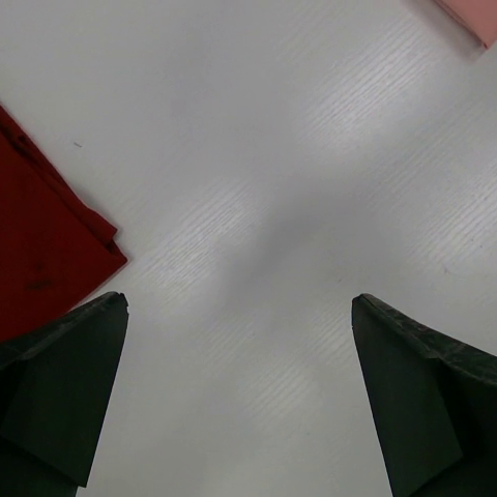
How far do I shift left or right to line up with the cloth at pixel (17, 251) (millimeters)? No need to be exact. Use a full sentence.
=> Compared with the fingertips, the cloth at pixel (17, 251) sits off to the side by 164 millimeters to the left.
